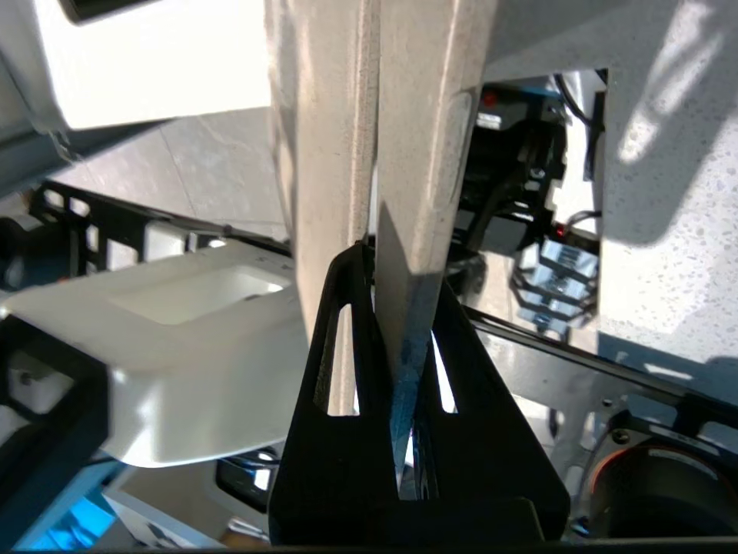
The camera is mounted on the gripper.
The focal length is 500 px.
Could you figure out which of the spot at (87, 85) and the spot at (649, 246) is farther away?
I think the spot at (87, 85).

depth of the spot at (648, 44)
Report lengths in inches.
Close to 10.4 inches.

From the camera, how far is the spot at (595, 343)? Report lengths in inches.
Depth: 13.9 inches.

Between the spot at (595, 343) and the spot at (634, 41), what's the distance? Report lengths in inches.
It comes to 7.5 inches.

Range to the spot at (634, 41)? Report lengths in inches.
Roughly 10.5 inches.

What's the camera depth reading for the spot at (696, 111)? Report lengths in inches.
That's 10.5 inches.

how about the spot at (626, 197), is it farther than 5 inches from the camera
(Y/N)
Y.

